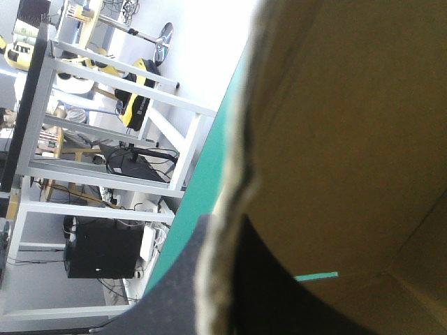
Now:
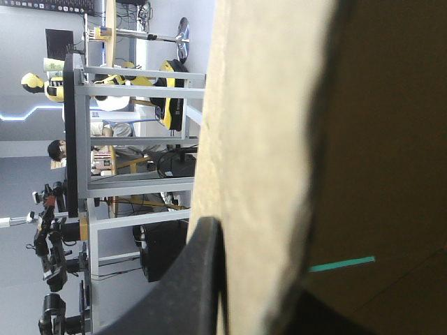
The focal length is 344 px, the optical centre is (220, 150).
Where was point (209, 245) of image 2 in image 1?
on the gripper
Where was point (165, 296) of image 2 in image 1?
on the gripper
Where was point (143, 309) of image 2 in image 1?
on the gripper
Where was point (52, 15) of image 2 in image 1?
out of view
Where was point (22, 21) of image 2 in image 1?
out of view
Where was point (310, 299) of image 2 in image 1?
on the gripper
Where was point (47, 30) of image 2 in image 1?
out of view
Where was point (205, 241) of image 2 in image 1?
on the gripper
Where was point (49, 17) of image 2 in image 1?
out of view
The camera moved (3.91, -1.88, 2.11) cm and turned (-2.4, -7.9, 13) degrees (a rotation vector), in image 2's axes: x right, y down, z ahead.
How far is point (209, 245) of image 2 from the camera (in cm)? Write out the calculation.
Same point in image 1: it moves with the camera, so can't triangulate
Depth ≈ 9.4 cm
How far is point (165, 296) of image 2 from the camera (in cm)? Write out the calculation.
Same point in image 1: it moves with the camera, so can't triangulate
Depth ≈ 7.1 cm
